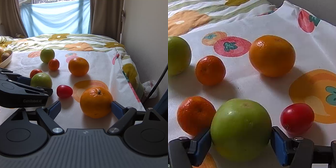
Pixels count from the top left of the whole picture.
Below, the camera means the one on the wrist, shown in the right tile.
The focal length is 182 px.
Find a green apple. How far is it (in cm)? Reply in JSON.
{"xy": [241, 128], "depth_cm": 12.4}
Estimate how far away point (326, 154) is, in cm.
9.2
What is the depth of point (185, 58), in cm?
22.7
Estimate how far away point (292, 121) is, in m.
0.161
